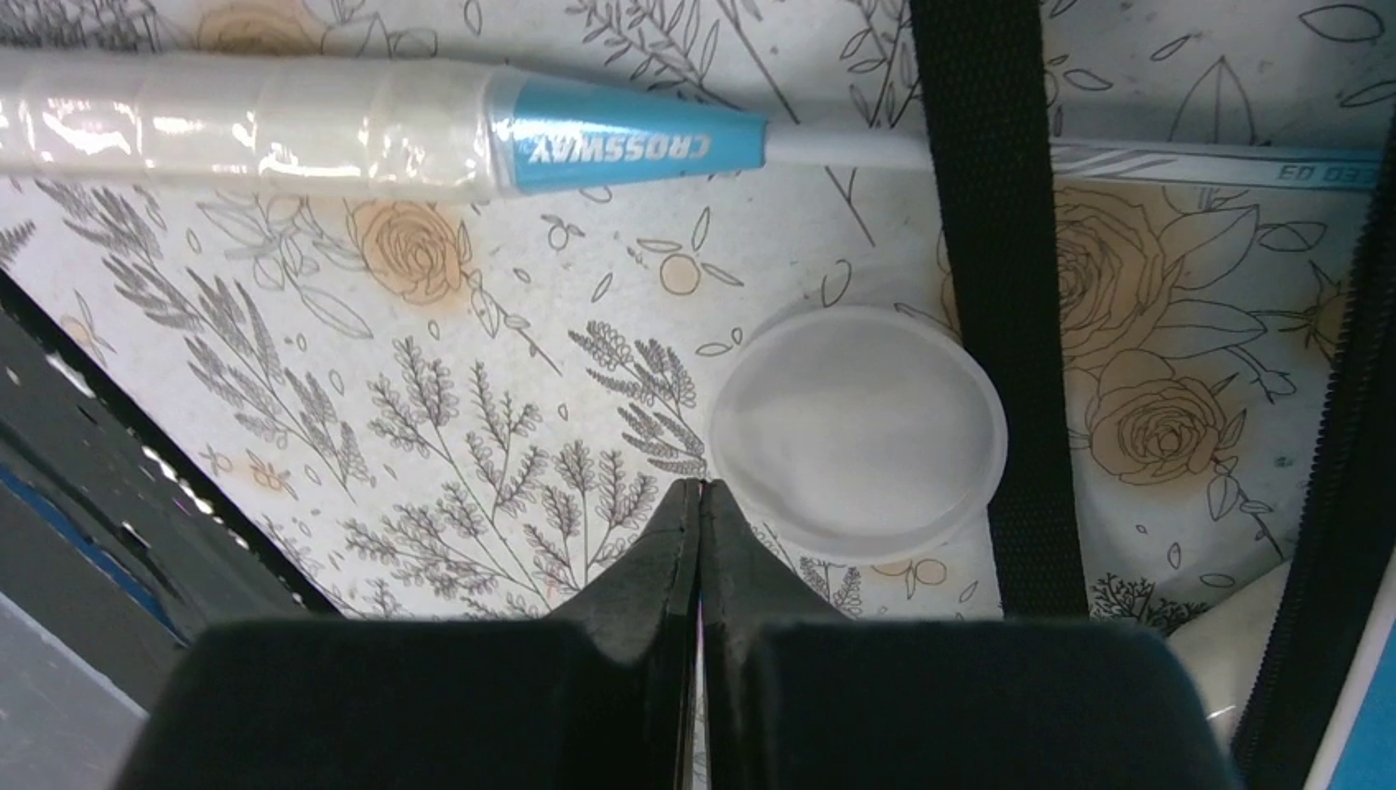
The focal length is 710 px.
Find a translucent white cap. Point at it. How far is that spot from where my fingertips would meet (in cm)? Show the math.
Where the fingertips would meet: at (700, 491), depth: about 14.9 cm
Translucent white cap: at (855, 428), depth: about 16.5 cm
Forward = object depth - fingertip depth = 16.5 - 14.9 = 1.6 cm
Right of the fingertips: about 3.5 cm
Down from the fingertips: about -1.2 cm
Straight-line distance = sqrt(forward^2 + right^2 + down^2) = sqrt(1.6^2 + 3.5^2 + (-1.2)^2) = 4.0 cm
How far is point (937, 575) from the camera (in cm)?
18.2
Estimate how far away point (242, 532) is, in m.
0.228
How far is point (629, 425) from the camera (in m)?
0.178
